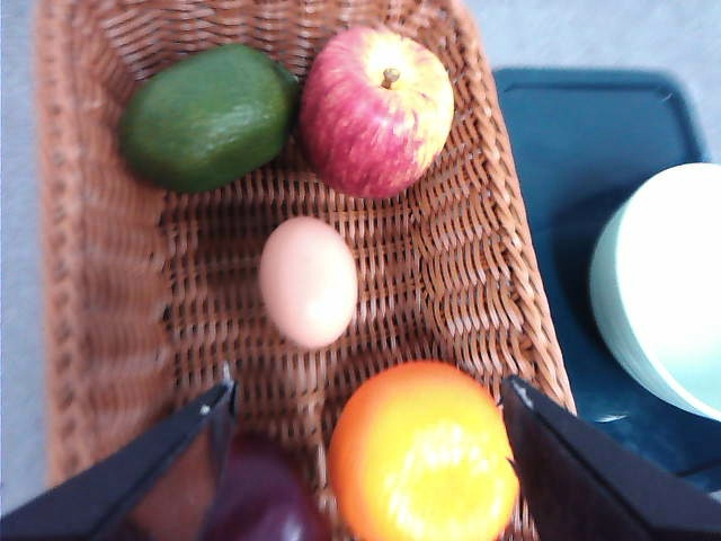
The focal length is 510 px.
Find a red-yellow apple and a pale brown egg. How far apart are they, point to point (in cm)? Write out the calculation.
Red-yellow apple: at (375, 111), depth ≈ 21.4 cm
Pale brown egg: at (309, 280), depth ≈ 22.1 cm
Offset across the image ≈ 7.7 cm
Depth offset = 22.1 - 21.4 = 0.7 cm
Total distance = √(offset across the image² + depth offset²) = √(7.7² + 0.7²) = 7.7 cm
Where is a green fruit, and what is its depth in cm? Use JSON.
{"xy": [208, 115], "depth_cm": 21.1}
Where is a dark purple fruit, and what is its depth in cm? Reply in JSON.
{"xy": [252, 502], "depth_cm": 17.5}
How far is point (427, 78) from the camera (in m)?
0.227
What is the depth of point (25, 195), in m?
0.246
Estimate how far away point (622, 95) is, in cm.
36.1
